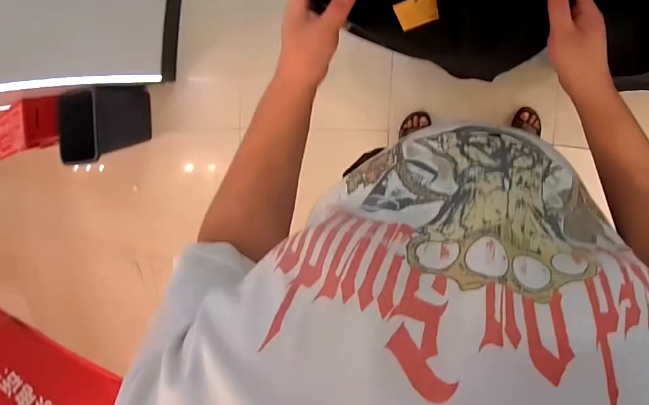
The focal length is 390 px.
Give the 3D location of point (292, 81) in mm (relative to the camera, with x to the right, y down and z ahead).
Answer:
(-38, -127, 397)

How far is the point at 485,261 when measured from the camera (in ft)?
0.649

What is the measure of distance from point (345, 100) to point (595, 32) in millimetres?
1164

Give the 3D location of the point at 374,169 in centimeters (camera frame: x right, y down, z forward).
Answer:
(4.5, -3.0, 35.5)

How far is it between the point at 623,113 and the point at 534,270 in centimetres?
22.4

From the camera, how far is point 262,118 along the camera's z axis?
15.73 inches

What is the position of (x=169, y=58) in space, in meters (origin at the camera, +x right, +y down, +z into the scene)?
(-0.724, -0.633, 1.571)

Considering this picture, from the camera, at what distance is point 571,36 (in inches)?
11.43

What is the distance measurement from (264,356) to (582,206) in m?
0.285

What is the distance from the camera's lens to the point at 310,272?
8.68 inches

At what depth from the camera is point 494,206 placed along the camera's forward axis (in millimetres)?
237

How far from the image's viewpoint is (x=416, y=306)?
0.182 meters

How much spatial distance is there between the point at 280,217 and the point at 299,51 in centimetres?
17.9

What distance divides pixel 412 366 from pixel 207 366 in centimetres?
10.3

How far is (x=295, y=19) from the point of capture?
0.383 meters

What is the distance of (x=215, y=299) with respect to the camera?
0.235m

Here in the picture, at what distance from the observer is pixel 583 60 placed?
0.291m
